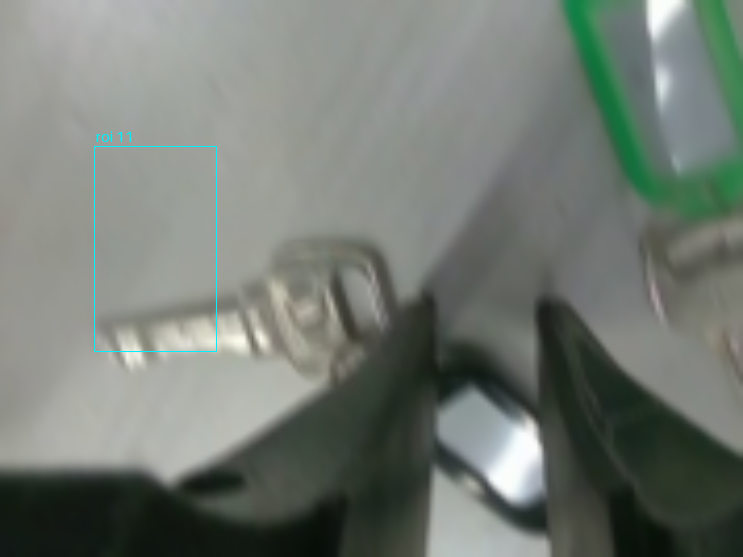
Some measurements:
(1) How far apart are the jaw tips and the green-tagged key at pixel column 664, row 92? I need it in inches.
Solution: 1.9 inches
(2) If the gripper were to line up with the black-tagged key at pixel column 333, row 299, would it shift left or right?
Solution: left
